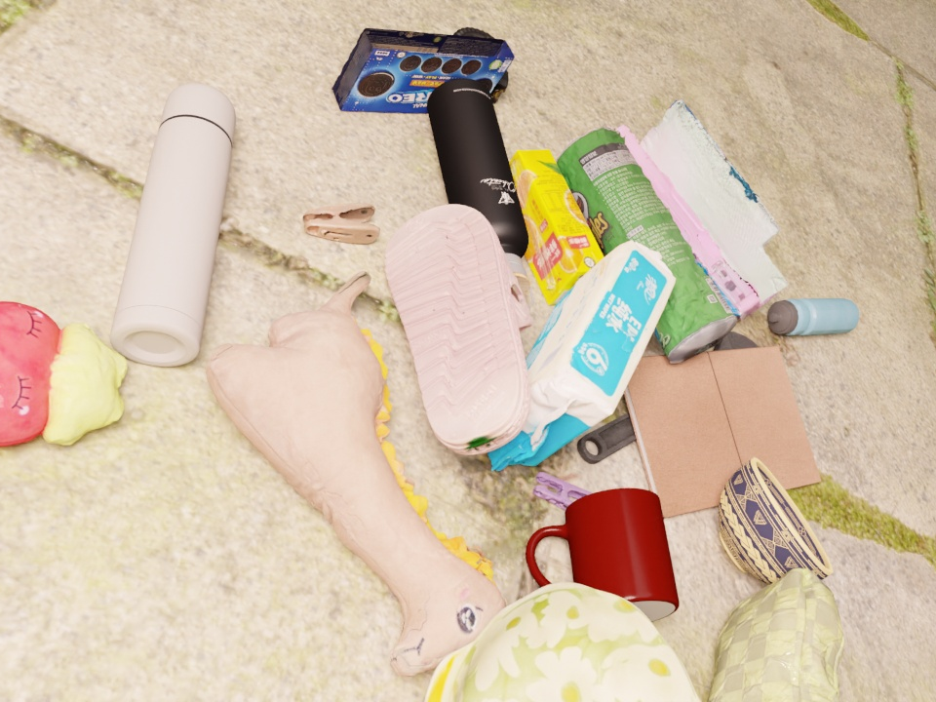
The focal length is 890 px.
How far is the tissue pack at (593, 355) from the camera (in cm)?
71.1
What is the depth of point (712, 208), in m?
0.876
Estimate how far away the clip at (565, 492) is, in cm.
70.1
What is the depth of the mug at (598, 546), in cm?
65.6
